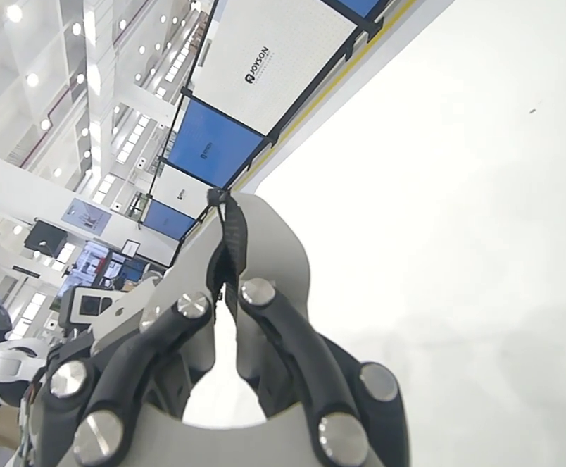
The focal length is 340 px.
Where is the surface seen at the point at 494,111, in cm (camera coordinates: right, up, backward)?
(15.4, 9.2, -26.0)

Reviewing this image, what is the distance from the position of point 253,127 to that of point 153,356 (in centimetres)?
303.6

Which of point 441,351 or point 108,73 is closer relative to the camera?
point 441,351

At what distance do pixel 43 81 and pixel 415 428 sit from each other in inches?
294.44

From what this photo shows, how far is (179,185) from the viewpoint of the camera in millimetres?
3841

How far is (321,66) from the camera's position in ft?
7.649

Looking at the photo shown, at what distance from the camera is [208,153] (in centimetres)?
331.9

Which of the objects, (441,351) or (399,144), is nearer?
(441,351)

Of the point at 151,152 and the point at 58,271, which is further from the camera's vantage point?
the point at 151,152

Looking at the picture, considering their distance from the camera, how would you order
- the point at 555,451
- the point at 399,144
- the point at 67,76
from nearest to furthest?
the point at 555,451, the point at 399,144, the point at 67,76

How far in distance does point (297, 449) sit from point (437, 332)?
0.600 ft

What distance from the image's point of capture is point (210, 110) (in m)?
2.806

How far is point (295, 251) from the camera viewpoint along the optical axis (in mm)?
117

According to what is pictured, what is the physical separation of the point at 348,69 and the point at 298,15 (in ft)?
1.569

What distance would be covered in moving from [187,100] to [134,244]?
2851 millimetres

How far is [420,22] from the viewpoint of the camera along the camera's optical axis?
156.5cm

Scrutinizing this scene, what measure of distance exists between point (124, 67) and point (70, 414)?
25.147ft

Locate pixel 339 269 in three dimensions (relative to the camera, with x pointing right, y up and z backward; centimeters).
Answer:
(5.6, -3.4, -33.9)

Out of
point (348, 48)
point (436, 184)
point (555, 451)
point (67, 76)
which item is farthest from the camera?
point (67, 76)

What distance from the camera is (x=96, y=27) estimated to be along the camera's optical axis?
530.3cm

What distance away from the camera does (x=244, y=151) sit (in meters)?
3.197

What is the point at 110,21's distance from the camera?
18.165 ft

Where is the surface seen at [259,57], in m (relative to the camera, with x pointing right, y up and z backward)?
(-0.175, 1.328, -2.315)
